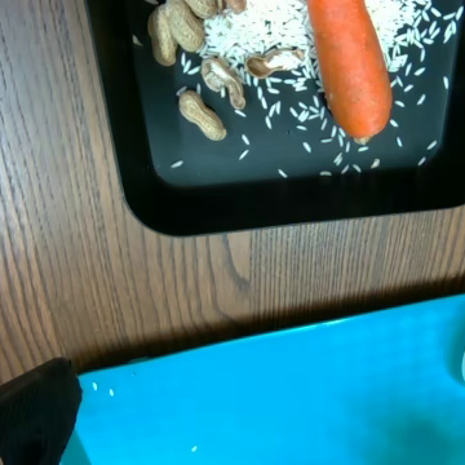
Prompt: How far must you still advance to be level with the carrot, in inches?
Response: Approx. 5.2 inches.

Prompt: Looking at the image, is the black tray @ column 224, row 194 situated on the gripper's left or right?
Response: Looks like left.

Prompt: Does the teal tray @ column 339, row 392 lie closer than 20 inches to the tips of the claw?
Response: yes

